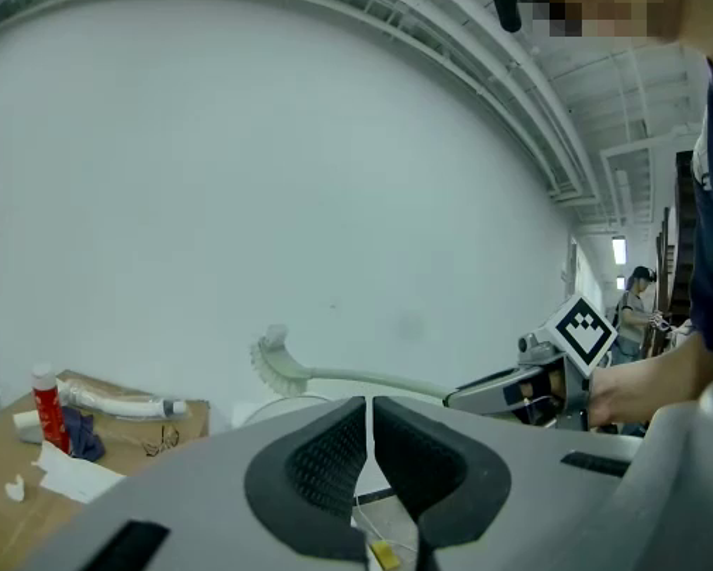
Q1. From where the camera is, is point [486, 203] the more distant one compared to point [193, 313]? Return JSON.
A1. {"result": true}

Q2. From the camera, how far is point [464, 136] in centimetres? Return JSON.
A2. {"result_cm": 106.4}

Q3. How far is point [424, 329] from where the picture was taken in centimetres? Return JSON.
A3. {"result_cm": 93.1}

